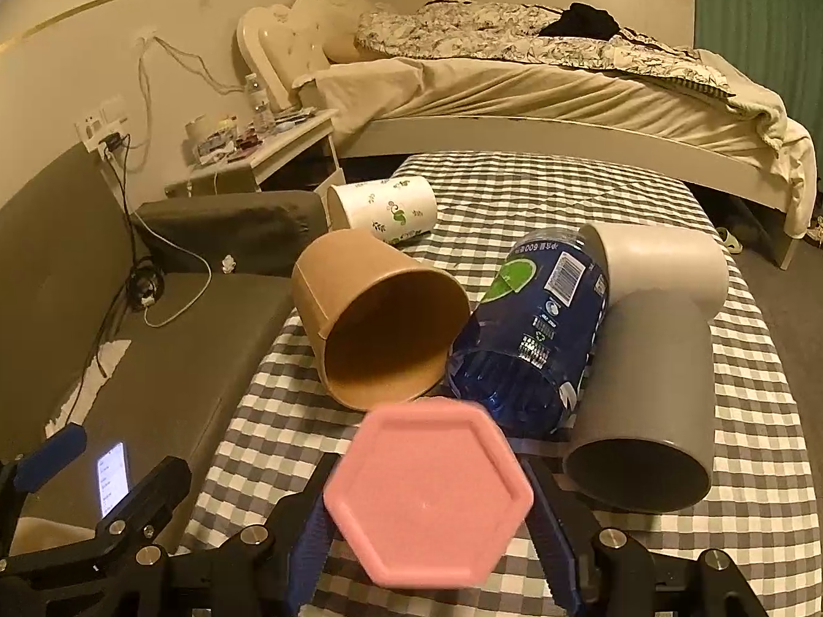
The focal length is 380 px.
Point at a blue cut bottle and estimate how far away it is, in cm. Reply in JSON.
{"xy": [539, 333], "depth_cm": 16.2}
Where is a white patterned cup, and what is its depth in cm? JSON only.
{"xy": [386, 208], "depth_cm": 28.1}
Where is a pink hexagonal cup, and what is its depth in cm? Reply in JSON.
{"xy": [428, 493], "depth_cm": 9.2}
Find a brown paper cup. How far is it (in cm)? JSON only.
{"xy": [373, 333], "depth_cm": 25.6}
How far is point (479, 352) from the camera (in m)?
0.169
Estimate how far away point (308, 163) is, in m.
1.117
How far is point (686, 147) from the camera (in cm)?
85.3
